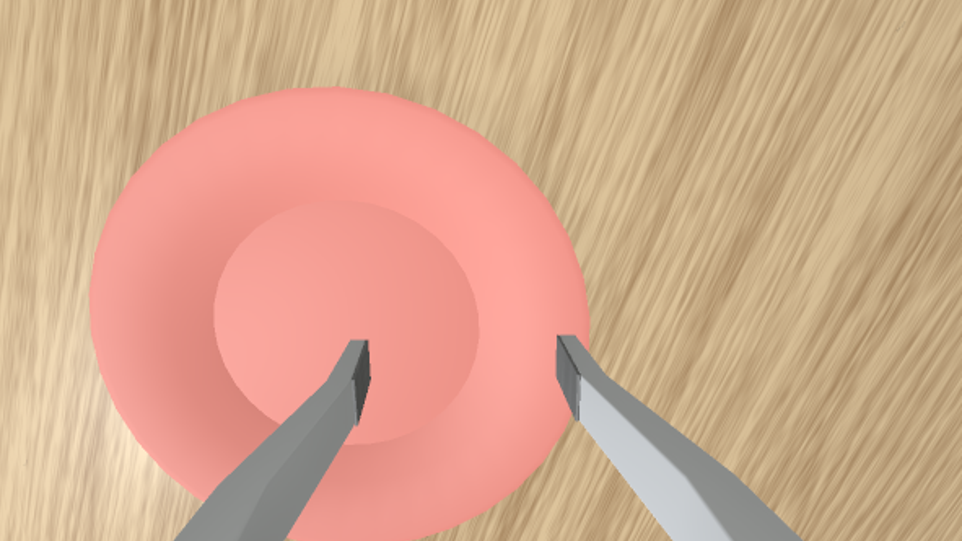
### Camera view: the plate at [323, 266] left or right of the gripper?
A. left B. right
A.

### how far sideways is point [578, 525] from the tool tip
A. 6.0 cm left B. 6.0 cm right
B.

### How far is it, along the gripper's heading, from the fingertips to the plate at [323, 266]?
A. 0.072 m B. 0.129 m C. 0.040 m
C.

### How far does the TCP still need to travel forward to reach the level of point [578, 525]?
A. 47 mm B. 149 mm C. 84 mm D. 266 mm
A.

